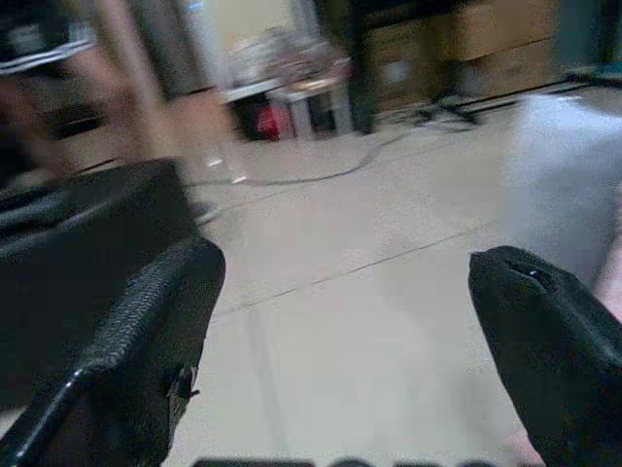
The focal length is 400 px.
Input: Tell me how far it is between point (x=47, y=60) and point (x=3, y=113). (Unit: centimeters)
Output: About 22 cm.
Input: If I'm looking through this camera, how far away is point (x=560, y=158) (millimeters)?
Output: About 489 mm.
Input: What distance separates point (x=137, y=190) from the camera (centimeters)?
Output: About 83 cm.
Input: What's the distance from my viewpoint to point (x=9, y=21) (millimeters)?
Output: About 966 mm.
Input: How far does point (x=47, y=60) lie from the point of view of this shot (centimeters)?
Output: About 101 cm.
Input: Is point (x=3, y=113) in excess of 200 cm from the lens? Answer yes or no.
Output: No.
